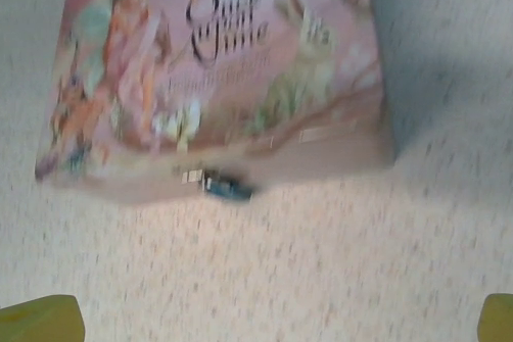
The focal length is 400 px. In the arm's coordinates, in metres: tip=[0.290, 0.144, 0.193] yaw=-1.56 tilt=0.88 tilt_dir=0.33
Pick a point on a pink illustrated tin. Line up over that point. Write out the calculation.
Pink illustrated tin: at (221, 52)
Where the gripper would land: (380, 314)
Error right in the image ≈ -0.071 m
Error up in the image ≈ 0.156 m
Image right, in the arm's axes = (cos(yaw), sin(yaw)) = (cos(-1.56), sin(-1.56)) = (0.011, -1.000)
Image up, in the arm's axes = (-sin(yaw), cos(yaw)) = (1.000, 0.011)
Move = error right * image right + error up * image up = -0.071 * (0.011, -1.000) + 0.156 * (1.000, 0.011) = (0.155, 0.073) m
New position = tip + move = (0.290, 0.144) + (0.155, 0.073) = (0.445, 0.217) m
Length of the move = sqrt(0.155^2 + 0.073^2) = 0.171 m
Lined up before the move (within 0.02 m)? 0.171 >= 0.02, so no
